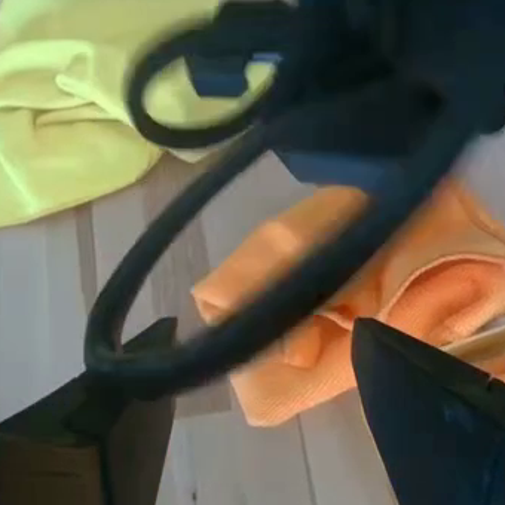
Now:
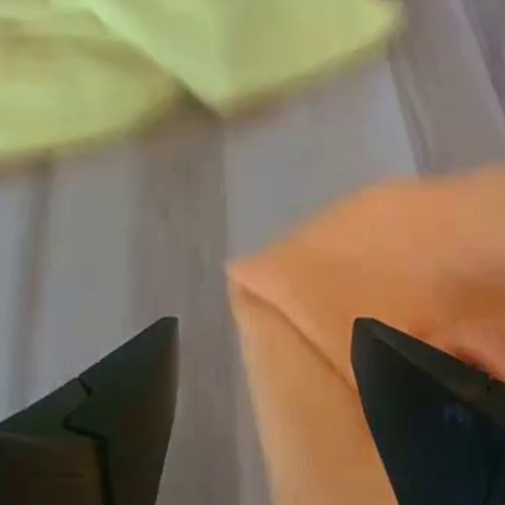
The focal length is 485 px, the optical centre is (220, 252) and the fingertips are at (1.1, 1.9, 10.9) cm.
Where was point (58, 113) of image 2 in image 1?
[86, 175]
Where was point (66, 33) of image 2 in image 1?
[78, 115]
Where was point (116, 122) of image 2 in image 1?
[128, 180]
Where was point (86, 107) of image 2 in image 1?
[105, 170]
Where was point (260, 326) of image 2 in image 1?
[219, 320]
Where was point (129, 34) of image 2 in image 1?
[123, 117]
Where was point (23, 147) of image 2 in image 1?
[67, 202]
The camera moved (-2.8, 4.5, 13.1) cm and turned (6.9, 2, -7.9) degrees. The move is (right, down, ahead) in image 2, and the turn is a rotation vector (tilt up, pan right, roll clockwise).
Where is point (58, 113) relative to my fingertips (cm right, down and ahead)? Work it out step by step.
Match in image 1: (86, 175)
Lens distortion: small
Without the rotation = (86, 175) rotated by (-6.9, -2, 7.9) degrees = (78, 215)
Disparity in y = 215 - 113 = 102 px
Pixels from centre = 215 - 252 = -37 px
Depth = (focal length * move down - pixels from centre * move ahead) / disparity = (485 * 4.5 - (-37) * 13.1) / 102 = (2182.5 - (-484.7)) / 102 = 2667.2 / 102 = 26.1 cm
Right of the camera = (x - centre x) * depth / focal length = (58 - 220) * 26.1 / 485 = -8.7 cm
Down from the camera = (y - centre y) * depth / focal length = (113 - 252) * 26.1 / 485 = -7.5 cm
From the fingertips = (right, down, depth) - fingertips = (-8.7, -7.5, 26.1) - (1.1, 1.9, 10.9) = (-9.8, -9.4, 15.2) cm
Between the fingers? no
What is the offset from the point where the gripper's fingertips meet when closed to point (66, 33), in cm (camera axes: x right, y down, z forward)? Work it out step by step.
Match in image 1: (78, 115)
Lens distortion: small
Without the rotation = (78, 115) rotated by (-6.9, -2, 7.9) degrees = (80, 156)
Disparity in y = 156 - 33 = 123 px
Pixels from centre = 156 - 252 = -96 px
Depth = (focal length * move down - pixels from centre * move ahead) / disparity = (485 * 4.5 - (-96) * 13.1) / 123 = (2182.5 - (-1257.6)) / 123 = 3440.1 / 123 = 28.0 cm
Right of the camera ~ -9.0 cm
Down from the camera ~ -12.8 cm
From the fingertips = (right, down, depth) - fingertips = (-9.0, -12.8, 28.0) - (1.1, 1.9, 10.9) = (-10.1, -14.7, 17.1) cm
Between the fingers? no
